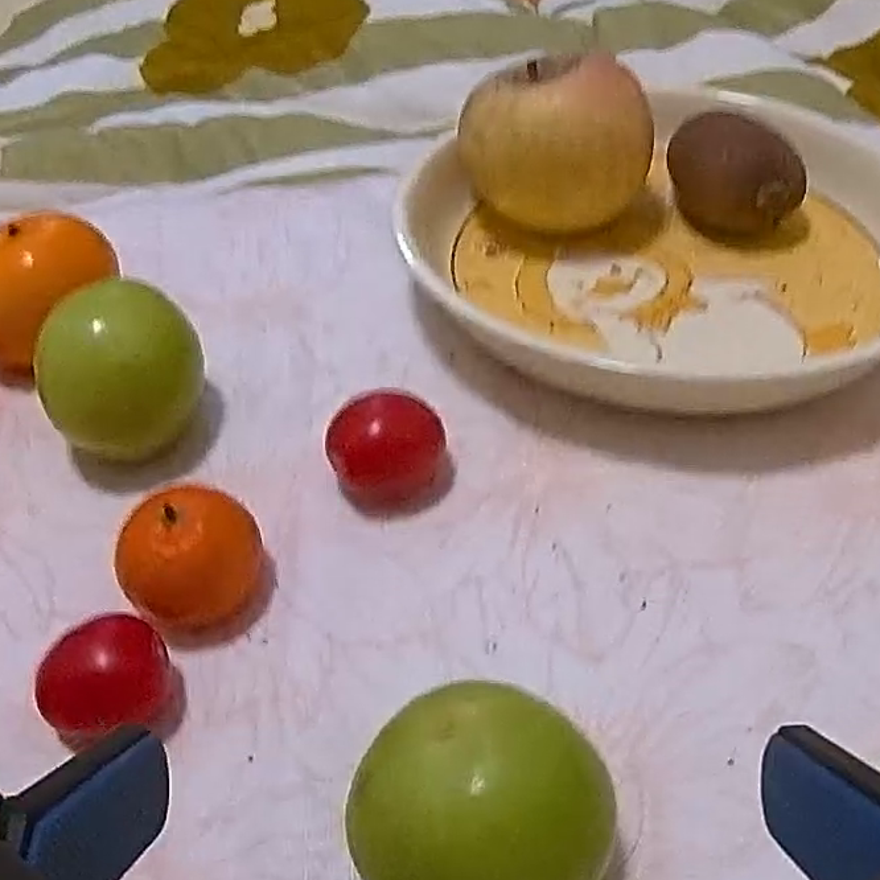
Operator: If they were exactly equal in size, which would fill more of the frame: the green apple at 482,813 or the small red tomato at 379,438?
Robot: the green apple
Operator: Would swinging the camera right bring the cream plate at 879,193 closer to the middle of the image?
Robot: yes
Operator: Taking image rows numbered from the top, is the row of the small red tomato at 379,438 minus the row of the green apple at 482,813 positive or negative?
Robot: negative
